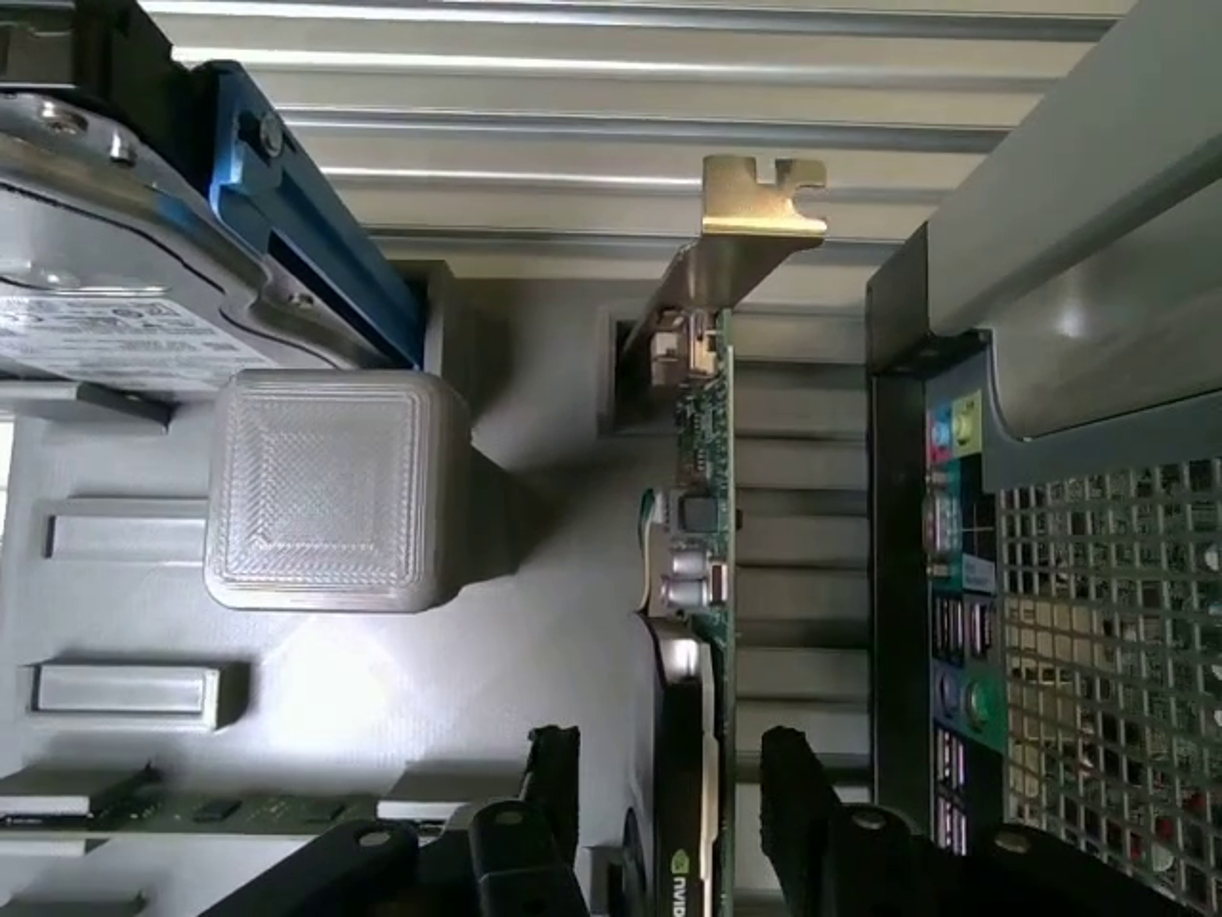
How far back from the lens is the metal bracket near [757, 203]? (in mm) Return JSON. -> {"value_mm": 110}
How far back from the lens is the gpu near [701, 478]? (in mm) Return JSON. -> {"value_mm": 164}
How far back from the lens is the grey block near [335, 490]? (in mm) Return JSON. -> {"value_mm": 85}
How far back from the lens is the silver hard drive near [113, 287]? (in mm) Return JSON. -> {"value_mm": 126}
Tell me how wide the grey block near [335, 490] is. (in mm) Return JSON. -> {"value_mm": 30}
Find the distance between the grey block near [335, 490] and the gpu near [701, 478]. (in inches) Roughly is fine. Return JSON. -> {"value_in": 4}
